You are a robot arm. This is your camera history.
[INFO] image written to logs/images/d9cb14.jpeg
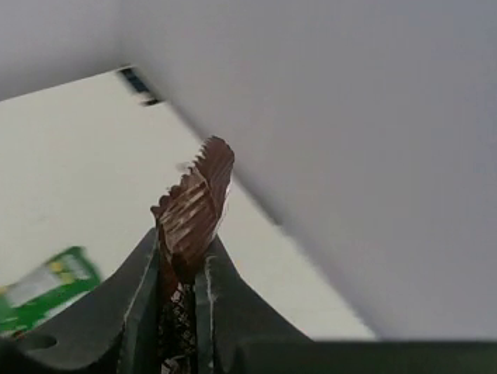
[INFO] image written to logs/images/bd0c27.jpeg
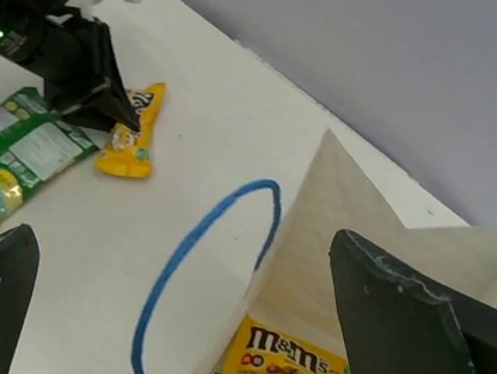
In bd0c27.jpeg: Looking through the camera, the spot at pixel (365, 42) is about 619 millimetres away.
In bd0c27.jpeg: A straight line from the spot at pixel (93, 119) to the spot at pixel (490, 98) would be 417 millimetres long.
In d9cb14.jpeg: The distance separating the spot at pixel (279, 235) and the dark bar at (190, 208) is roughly 678 millimetres.
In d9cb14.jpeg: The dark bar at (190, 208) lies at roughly 121 millimetres from the camera.
